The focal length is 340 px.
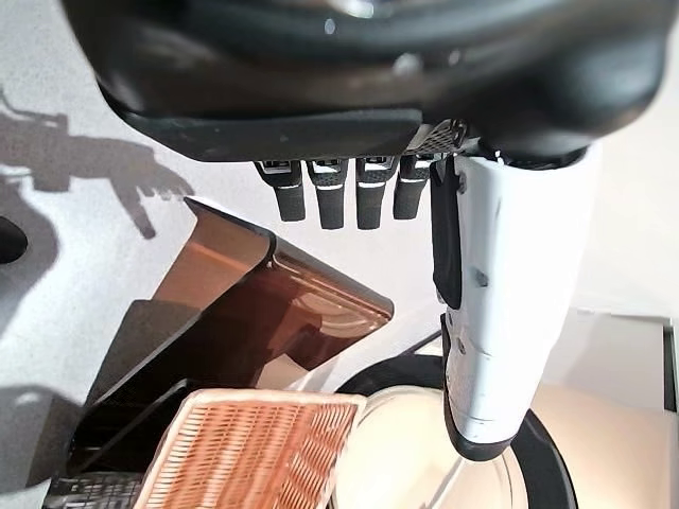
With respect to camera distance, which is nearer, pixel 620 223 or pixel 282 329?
pixel 282 329

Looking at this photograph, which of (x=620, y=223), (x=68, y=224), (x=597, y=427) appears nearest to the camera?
(x=68, y=224)

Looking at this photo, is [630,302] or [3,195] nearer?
[3,195]

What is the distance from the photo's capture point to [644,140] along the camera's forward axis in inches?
42.69

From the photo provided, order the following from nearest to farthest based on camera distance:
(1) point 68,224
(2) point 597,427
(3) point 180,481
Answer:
(3) point 180,481
(1) point 68,224
(2) point 597,427

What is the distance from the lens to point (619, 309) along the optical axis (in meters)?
1.508

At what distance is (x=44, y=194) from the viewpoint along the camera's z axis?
497mm

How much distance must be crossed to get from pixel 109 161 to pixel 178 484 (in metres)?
0.479

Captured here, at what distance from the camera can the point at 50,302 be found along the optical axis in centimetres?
51.1

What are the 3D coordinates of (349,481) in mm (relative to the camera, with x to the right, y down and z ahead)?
(0, 372, 543)

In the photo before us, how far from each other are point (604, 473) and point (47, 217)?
1201 mm

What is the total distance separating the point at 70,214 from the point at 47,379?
0.825 feet

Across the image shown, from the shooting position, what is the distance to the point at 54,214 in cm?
50.7

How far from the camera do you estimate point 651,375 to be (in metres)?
1.122

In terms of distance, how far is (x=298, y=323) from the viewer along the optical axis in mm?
487

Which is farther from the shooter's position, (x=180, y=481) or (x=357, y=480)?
(x=357, y=480)

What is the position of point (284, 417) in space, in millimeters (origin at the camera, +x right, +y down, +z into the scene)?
(-84, 220, 444)

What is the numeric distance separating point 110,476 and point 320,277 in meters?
0.454

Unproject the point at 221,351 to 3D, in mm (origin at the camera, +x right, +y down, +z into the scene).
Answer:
(-182, 148, 486)

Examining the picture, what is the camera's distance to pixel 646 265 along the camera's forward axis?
50.67 inches

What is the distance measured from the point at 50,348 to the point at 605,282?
1848 millimetres

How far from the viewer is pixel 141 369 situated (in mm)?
478

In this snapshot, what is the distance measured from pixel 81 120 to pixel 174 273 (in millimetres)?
279
